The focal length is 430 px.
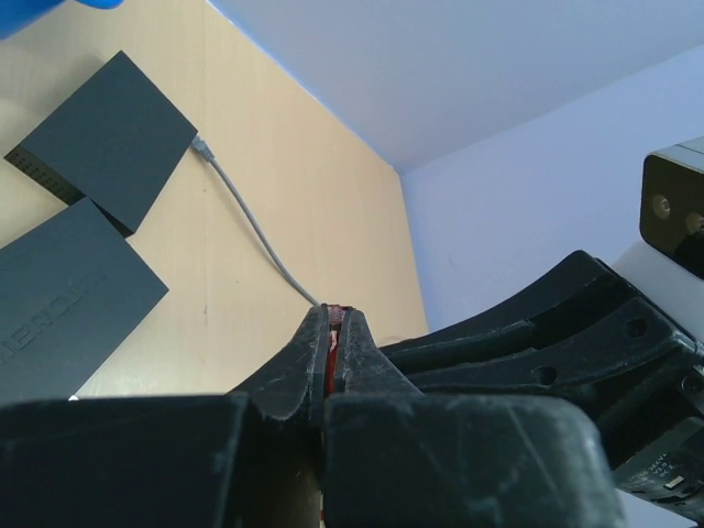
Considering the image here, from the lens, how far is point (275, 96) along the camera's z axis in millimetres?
654

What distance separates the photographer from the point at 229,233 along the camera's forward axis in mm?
486

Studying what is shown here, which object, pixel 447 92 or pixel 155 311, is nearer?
pixel 155 311

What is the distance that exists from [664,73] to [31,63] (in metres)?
1.00

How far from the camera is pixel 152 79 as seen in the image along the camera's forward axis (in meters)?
0.45

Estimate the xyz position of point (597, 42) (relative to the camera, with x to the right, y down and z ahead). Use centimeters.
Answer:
(43.4, -40.7, 76.0)

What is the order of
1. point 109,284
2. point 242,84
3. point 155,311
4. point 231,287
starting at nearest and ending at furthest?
point 109,284
point 155,311
point 231,287
point 242,84

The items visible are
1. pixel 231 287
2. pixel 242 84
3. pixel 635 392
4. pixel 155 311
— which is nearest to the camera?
pixel 635 392

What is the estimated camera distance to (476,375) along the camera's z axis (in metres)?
0.16

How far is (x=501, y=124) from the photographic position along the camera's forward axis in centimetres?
94.1

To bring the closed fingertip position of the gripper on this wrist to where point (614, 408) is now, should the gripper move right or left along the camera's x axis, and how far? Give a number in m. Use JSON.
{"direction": "right", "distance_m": 0.092}

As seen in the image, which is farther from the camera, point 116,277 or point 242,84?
point 242,84

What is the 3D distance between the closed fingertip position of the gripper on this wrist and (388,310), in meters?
0.65

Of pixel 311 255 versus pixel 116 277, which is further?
pixel 311 255

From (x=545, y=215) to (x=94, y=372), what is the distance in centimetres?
83.5

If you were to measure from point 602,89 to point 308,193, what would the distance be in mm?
668

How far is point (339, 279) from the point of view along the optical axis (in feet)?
2.19

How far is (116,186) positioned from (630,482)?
1.264 ft

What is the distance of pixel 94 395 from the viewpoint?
1.041 ft

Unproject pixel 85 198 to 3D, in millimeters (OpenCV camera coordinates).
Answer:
(-206, -55, 326)

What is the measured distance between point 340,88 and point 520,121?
421mm

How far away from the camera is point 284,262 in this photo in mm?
562

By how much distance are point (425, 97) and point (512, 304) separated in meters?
0.74

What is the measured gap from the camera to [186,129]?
17.08 inches

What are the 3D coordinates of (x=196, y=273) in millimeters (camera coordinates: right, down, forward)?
(-159, 3, 430)

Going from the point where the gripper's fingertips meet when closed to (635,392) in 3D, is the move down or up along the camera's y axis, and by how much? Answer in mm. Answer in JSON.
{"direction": "down", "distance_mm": 23}

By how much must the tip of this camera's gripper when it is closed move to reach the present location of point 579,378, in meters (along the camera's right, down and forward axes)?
(0.081, 0.020, -0.005)
